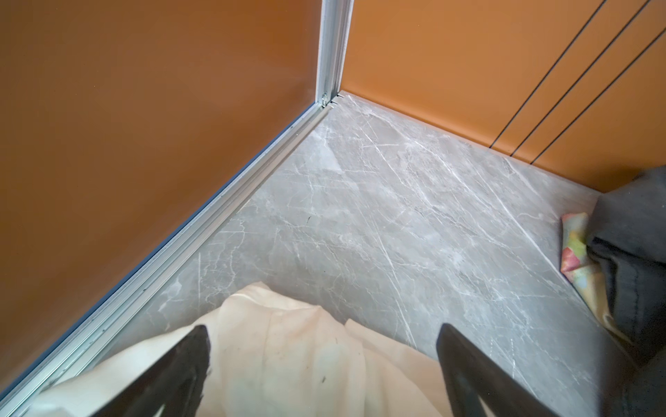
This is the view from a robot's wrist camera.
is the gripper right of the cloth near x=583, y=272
no
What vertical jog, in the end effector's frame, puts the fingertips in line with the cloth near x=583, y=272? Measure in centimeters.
9.2 centimeters down
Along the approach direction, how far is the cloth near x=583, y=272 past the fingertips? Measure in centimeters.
13.6 centimeters
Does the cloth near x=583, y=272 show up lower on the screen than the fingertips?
no
